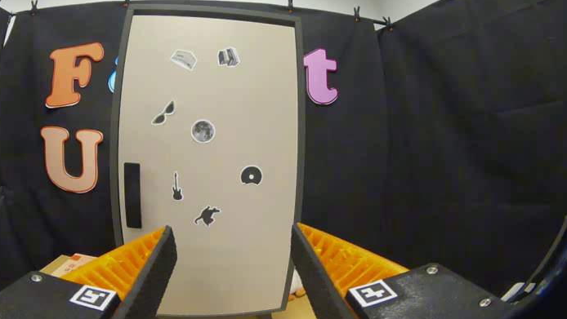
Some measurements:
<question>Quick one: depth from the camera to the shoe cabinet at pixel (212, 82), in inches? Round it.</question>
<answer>18 in</answer>
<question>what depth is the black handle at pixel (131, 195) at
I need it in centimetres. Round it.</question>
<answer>40 cm</answer>
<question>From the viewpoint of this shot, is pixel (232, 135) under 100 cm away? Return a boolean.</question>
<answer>true</answer>
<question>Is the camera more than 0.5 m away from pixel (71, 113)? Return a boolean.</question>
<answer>true</answer>
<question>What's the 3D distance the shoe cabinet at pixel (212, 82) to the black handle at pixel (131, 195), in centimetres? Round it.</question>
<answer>28 cm</answer>
